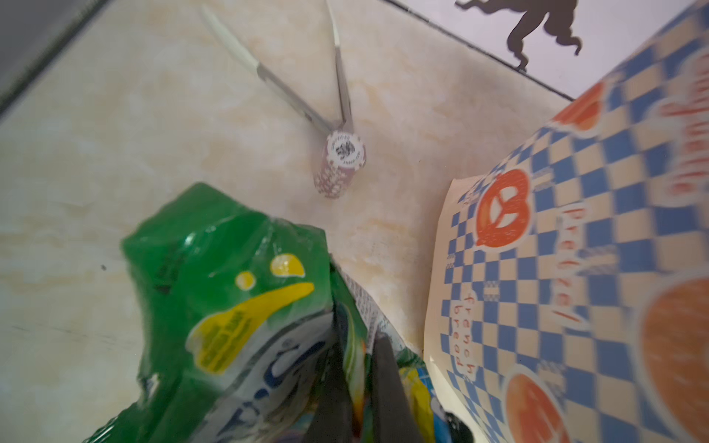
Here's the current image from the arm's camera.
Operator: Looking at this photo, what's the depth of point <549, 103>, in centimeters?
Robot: 46.3 centimeters
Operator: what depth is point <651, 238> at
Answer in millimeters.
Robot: 91 millimeters
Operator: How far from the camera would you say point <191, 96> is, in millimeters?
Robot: 270 millimeters
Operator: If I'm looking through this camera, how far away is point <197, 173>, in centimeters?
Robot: 24.9 centimeters
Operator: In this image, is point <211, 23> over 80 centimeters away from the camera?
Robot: No
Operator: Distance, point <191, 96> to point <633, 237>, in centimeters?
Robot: 36.1 centimeters
